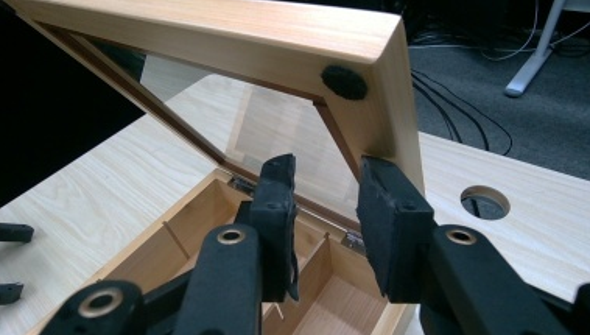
the surface at (539, 30) z distance from camera - 1.8 metres
camera-to-surface at (59, 278) distance - 0.4 metres
the surface at (301, 223) depth - 0.3 metres
the surface at (428, 106) depth - 1.5 metres
the surface at (368, 7) depth estimate - 1.6 metres
depth to the surface at (470, 137) - 1.3 metres
the surface at (186, 45) depth (from camera) - 0.1 metres
dist the surface at (428, 106) to the surface at (368, 7) - 0.6 metres
